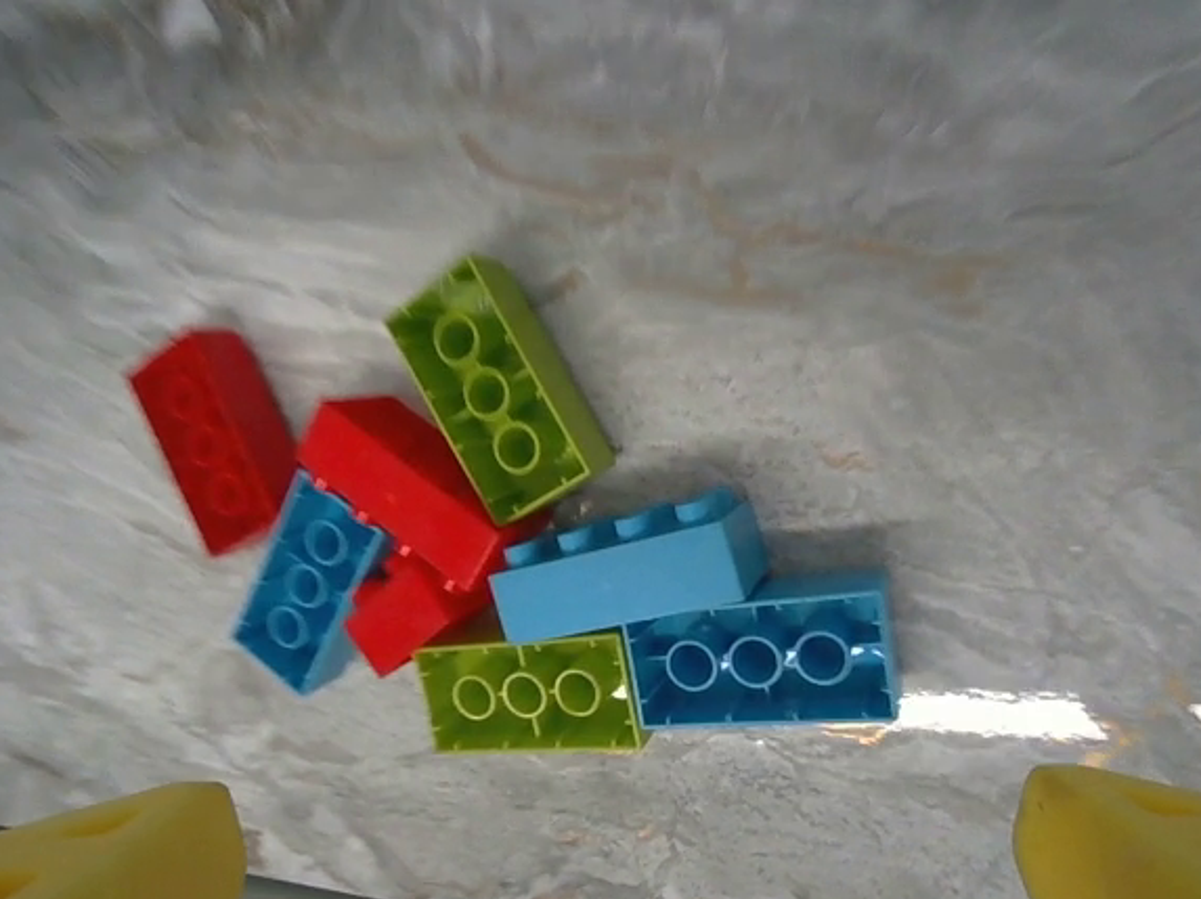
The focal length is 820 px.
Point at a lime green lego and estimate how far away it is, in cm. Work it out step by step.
Position in the image: (512, 409)
Endpoints: (439, 282), (559, 495)
Size in pixels = √((559 - 439)² + (495 - 282)²) = 244 px
Physical size ≈ 6.4 cm
Depth = focal length · physical size / size in pixels = 820 · 6.4 / 244 = 21.5 cm
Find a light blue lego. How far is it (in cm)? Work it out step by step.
Position in the image: (688, 556)
Endpoints: (498, 605), (759, 536)
Size in pixels = √((759 - 498)² + (605 - 536)²) = 270 px
Physical size ≈ 6.8 cm
Depth = focal length · physical size / size in pixels = 820 · 6.8 / 270 = 20.7 cm
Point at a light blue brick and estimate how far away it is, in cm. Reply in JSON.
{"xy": [319, 556], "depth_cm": 23.8}
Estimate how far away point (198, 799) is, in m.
0.09
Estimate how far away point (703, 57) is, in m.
0.20
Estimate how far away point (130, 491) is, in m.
0.29
